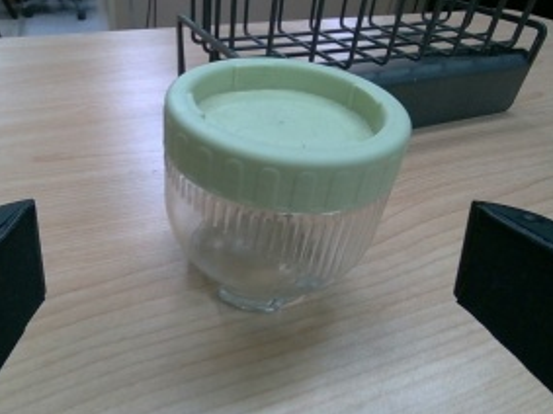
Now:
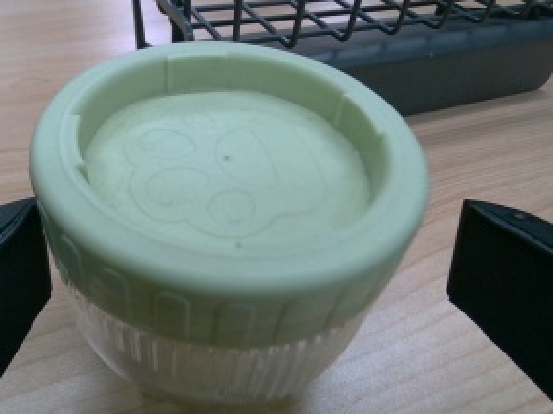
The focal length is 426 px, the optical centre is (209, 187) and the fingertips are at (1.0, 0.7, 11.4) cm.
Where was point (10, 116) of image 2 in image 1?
[83, 133]
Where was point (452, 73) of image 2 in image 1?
[432, 95]
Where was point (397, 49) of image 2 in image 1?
[388, 76]
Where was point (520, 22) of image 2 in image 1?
[484, 57]
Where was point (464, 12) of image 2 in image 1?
[438, 50]
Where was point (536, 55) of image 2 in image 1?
[499, 82]
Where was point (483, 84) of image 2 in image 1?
[459, 106]
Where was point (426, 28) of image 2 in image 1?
[409, 61]
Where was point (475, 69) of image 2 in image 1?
[451, 93]
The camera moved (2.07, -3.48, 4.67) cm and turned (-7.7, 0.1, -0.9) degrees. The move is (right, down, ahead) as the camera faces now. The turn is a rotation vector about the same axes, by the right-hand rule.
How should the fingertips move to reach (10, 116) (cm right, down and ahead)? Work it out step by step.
In image 1: (83, 133)
Lens distortion: small
Corrected for the turn = (83, 133) rotated by (7.7, -0.1, 0.9) degrees = (80, 71)
Shift in x = 80 - 10 = 70 px
Pixels from centre = 80 - 209 = -129 px
Depth = (focal length * move right - pixels from centre * move ahead) / shift = (426 * 2.07 - (-129) * 4.67) / 70 = (881.82 - (-602.43)) / 70 = 1484.25 / 70 = 21.2 cm
Right of the camera = (x - centre x) * depth / focal length = (10 - 209) * 21.2 / 426 = -9.9 cm
Down from the camera = (y - centre y) * depth / focal length = (116 - 187) * 21.2 / 426 = -3.5 cm
Offset = (right, down, depth) - fingertips = (-9.9, -3.5, 21.2) - (1.0, 0.7, 11.4) = (-10.9, -4.2, 9.8) cm
Between the fingers? no
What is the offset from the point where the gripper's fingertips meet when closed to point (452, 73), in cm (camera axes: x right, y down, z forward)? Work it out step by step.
In image 1: (432, 95)
Lens distortion: small
Corrected for the turn = (432, 95) rotated by (7.7, -0.1, 0.9) degrees = (442, 37)
Shift in y = 37 - 73 = -36 px
Pixels from centre = 37 - 187 = -150 px
Depth = (focal length * move down - pixels from centre * move ahead) / shift = (426 * (-3.48) - (-150) * 4.67) / (-36) = (-1482.48 - (-700.5)) / (-36) = -781.98 / (-36) = 21.7 cm
Right of the camera: about 12.5 cm
Down from the camera: about -5.9 cm
Offset = (right, down, depth) - fingertips = (12.5, -5.9, 21.7) - (1.0, 0.7, 11.4) = (11.5, -6.6, 10.3) cm
Between the fingers? no
